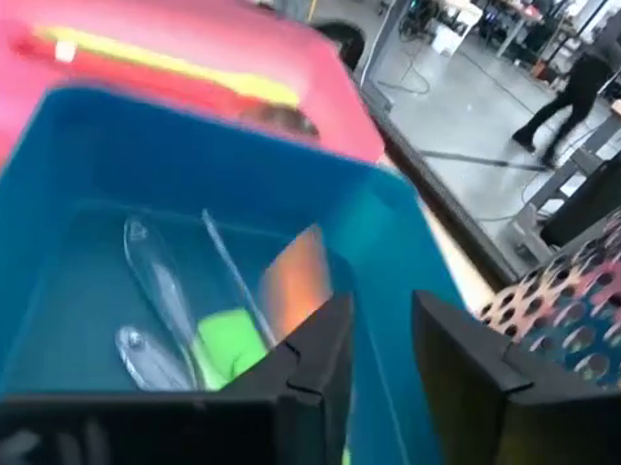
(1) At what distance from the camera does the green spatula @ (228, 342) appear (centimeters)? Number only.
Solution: 19
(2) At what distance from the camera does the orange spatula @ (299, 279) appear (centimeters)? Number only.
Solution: 24
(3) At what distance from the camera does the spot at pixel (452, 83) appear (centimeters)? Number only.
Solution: 376
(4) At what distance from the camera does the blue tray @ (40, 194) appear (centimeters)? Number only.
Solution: 17
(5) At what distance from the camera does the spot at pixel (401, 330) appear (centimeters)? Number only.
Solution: 23
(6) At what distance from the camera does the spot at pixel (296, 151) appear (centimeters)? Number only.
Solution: 24
